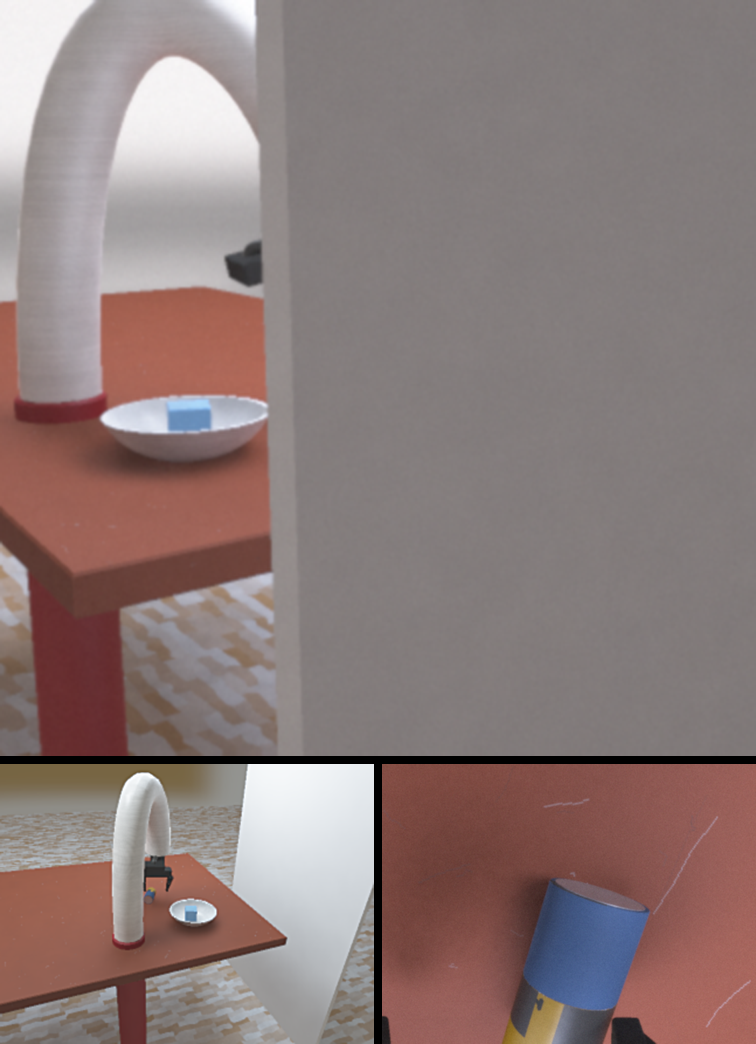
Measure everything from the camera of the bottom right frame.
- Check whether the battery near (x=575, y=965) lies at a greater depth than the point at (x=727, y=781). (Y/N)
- N
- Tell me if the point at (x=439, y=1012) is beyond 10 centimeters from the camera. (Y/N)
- Y
